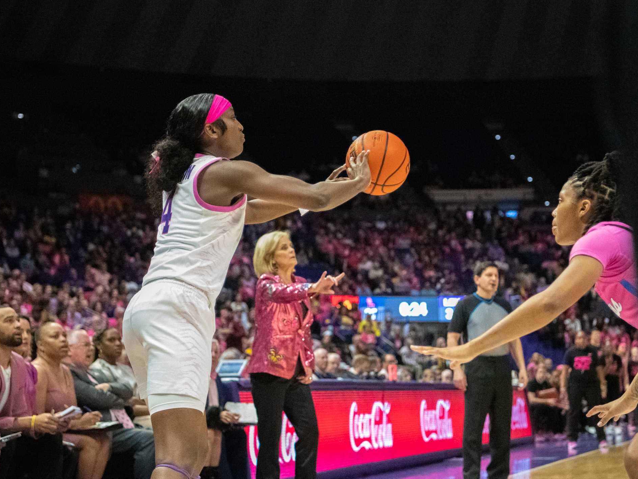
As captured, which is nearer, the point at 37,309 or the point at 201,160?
the point at 201,160

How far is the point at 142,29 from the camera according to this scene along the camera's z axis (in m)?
22.1

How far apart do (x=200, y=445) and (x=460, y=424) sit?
8675 millimetres

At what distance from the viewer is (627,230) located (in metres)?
2.81

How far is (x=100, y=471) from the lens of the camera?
19.4 ft

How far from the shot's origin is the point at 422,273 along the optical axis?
76.3 ft

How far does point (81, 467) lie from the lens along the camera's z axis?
228 inches

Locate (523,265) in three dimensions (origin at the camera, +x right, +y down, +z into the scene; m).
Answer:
(6.33, 0.80, 23.42)

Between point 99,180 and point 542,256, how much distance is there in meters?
14.5

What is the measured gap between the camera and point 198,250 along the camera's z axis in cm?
299

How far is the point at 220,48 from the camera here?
23.0 meters

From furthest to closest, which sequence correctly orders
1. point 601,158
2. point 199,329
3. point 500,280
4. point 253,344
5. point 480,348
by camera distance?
point 601,158
point 500,280
point 253,344
point 199,329
point 480,348

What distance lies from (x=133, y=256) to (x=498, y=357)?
1434cm

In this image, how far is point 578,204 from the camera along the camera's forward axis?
319 centimetres

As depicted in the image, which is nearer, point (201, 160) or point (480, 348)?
point (480, 348)

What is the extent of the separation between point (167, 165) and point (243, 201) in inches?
14.0

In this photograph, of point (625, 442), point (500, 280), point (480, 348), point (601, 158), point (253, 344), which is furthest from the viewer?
point (601, 158)

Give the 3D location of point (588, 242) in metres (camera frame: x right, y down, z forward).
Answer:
(0.96, 0.01, 2.69)

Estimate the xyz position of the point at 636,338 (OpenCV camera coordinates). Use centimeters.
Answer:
(791, 245, 1884)

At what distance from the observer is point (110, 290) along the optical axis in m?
15.5

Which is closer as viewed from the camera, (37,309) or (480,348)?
(480,348)

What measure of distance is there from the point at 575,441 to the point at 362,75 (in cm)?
1431

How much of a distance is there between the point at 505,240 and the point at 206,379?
75.2 feet
